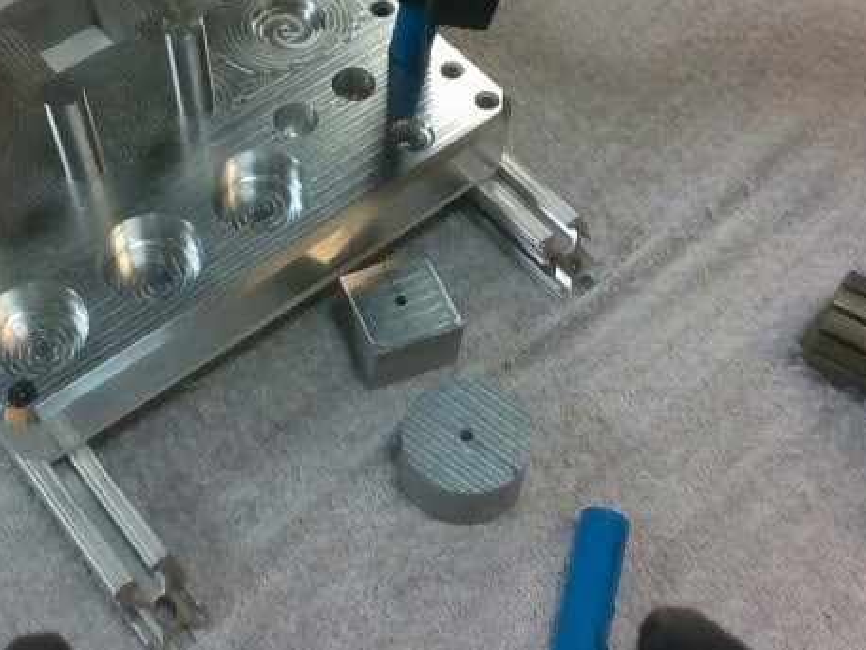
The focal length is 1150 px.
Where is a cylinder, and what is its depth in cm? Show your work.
Pixel: (597, 561)
Endpoints: (564, 593), (614, 604)
Span in the image = √((614 - 564)² + (604 - 593)²) = 51 px
Actual span ≈ 1.8 cm
Depth = focal length · actual span / span in the image = 1150 · 1.8 / 51 = 40.6 cm
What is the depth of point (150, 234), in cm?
44.9
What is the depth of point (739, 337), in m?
0.483
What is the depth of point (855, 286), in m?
0.463
